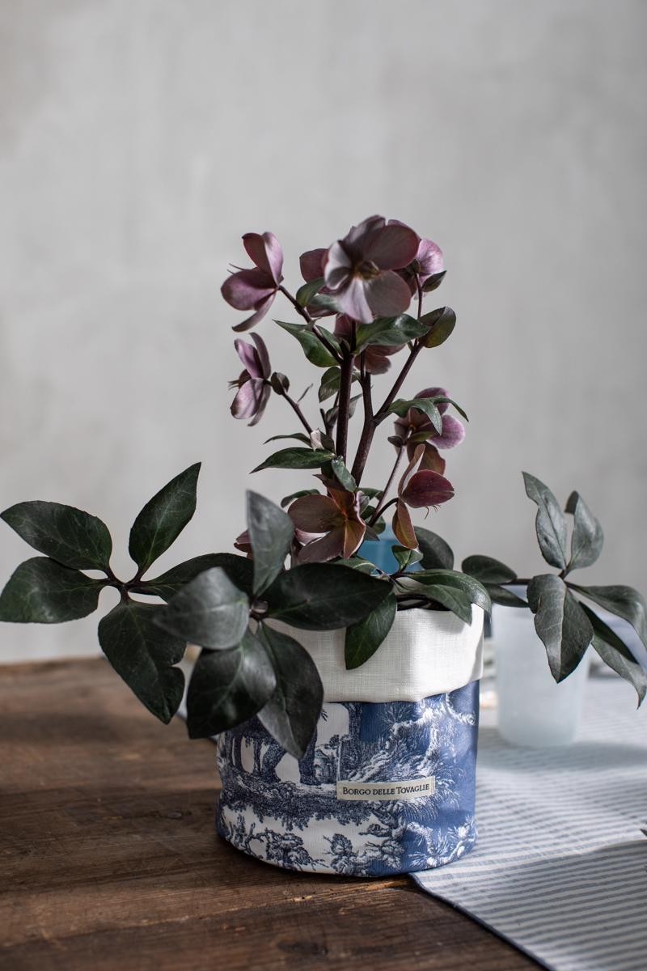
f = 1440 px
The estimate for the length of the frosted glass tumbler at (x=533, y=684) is 11.0cm.
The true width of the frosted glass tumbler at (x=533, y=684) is 7.2cm.
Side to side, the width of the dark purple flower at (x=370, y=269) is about 5.8cm.
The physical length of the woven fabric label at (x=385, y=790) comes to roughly 5.5cm.
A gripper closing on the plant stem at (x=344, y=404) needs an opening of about 0.6cm.
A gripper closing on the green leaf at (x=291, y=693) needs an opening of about 3.4cm.
